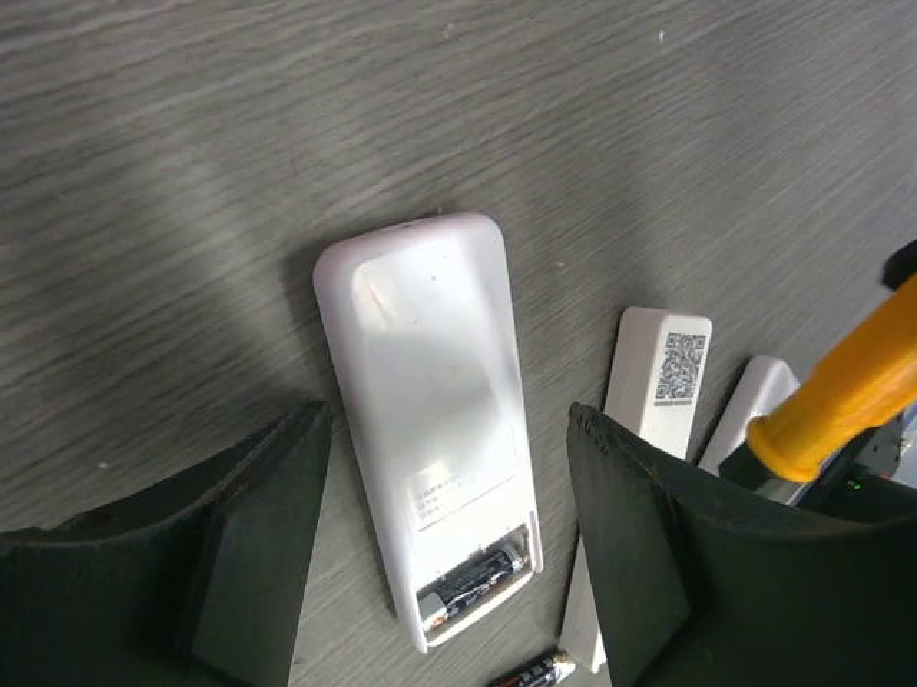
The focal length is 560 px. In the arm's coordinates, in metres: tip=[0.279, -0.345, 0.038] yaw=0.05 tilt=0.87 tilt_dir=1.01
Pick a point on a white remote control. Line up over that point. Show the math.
White remote control: at (429, 430)
Going straight down, the gripper lands at: (434, 409)
Offset right in the picture ≈ -0.001 m
Offset up in the picture ≈ -0.006 m
Picture right, in the arm's axes = (cos(yaw), sin(yaw)) = (cos(0.05), sin(0.05)) = (0.999, 0.050)
Picture up, in the arm's axes = (-sin(yaw), cos(yaw)) = (-0.050, 0.999)
Move = offset right · picture right + offset up · picture up = -0.001 · (0.999, 0.050) + (-0.006) · (-0.050, 0.999) = (-0.001, -0.006) m
New position = tip + move = (0.279, -0.345) + (-0.001, -0.006) = (0.278, -0.351) m
Distance to move = √((-0.001)² + (-0.006)²) = 0.006 m
Lined up before the move (within 0.02 m)? 0.006 < 0.02, so yes
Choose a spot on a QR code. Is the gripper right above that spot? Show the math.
QR code: at (681, 367)
Going straight down, the gripper lands at: (434, 409)
Offset right in the picture ≈ 0.110 m
Offset up in the picture ≈ -0.002 m
Picture right, in the arm's axes = (cos(yaw), sin(yaw)) = (cos(0.05), sin(0.05)) = (0.999, 0.050)
Picture up, in the arm's axes = (-sin(yaw), cos(yaw)) = (-0.050, 0.999)
Move = offset right · picture right + offset up · picture up = 0.110 · (0.999, 0.050) + (-0.002) · (-0.050, 0.999) = (0.110, 0.004) m
New position = tip + move = (0.279, -0.345) + (0.110, 0.004) = (0.389, -0.341) m
Distance to move = √(0.110² + 0.004²) = 0.110 m
Lined up (within 0.02 m)? 0.110 ≥ 0.02, so no
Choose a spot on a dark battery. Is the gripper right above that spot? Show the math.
Dark battery: at (473, 584)
Going straight down, the gripper lands at: (434, 409)
Offset right in the picture ≈ 0.019 m
Offset up in the picture ≈ -0.064 m
Picture right, in the arm's axes = (cos(yaw), sin(yaw)) = (cos(0.05), sin(0.05)) = (0.999, 0.050)
Picture up, in the arm's axes = (-sin(yaw), cos(yaw)) = (-0.050, 0.999)
Move = offset right · picture right + offset up · picture up = 0.019 · (0.999, 0.050) + (-0.064) · (-0.050, 0.999) = (0.022, -0.063) m
New position = tip + move = (0.279, -0.345) + (0.022, -0.063) = (0.301, -0.408) m
Distance to move = √(0.022² + (-0.063)²) = 0.067 m
Lined up (within 0.02 m)? 0.067 ≥ 0.02, so no
